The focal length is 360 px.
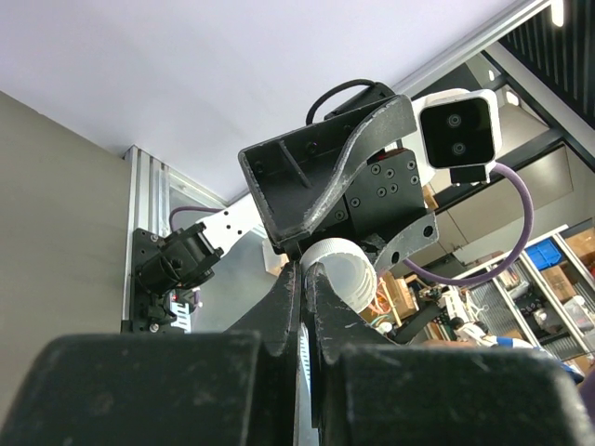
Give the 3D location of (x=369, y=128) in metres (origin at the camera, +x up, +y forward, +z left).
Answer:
(0.049, 0.187, -0.035)

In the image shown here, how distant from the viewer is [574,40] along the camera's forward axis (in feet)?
10.606

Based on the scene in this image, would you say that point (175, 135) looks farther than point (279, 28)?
Yes

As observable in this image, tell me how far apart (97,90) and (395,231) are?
0.647m

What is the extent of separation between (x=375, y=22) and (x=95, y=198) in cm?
59.7

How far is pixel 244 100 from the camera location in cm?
74.6

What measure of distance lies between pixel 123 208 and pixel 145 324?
22.5cm

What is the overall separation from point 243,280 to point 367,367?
0.840 metres

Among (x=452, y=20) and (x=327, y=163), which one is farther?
(x=452, y=20)

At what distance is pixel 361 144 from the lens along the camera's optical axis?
0.599 ft

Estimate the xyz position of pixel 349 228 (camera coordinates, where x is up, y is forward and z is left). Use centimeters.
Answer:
(-0.3, 23.1, -3.0)

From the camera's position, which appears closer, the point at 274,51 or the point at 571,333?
the point at 274,51

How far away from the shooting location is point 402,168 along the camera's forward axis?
22.4cm

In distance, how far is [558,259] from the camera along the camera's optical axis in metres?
3.333

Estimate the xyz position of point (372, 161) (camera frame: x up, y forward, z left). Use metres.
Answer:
(0.038, 0.223, -0.043)

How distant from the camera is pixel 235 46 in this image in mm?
647

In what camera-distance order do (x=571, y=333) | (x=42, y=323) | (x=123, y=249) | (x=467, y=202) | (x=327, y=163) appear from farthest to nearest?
1. (x=467, y=202)
2. (x=571, y=333)
3. (x=123, y=249)
4. (x=42, y=323)
5. (x=327, y=163)

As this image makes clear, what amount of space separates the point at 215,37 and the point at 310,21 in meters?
0.170

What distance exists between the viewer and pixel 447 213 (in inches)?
166.48

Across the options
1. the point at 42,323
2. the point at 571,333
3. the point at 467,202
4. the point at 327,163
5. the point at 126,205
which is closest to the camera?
the point at 327,163

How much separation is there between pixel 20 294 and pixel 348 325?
51.2 cm

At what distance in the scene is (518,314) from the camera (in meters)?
3.364

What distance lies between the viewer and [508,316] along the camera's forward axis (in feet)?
11.422
